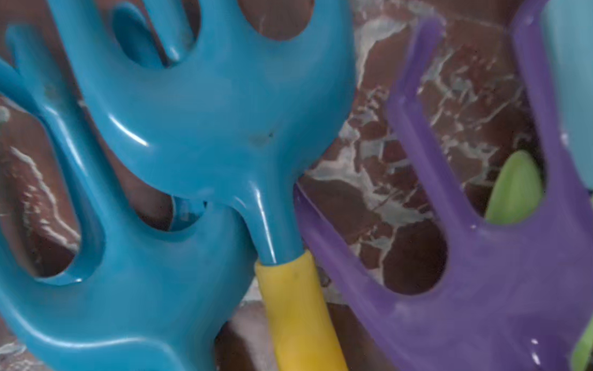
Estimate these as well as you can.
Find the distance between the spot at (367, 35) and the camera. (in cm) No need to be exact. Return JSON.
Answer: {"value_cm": 11}
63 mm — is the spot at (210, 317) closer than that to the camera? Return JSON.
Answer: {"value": false}
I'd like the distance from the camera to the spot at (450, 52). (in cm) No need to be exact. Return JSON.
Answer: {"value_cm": 11}
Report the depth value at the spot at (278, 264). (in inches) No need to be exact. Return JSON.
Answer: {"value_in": 4}
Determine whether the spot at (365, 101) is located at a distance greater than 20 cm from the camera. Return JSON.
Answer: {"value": false}
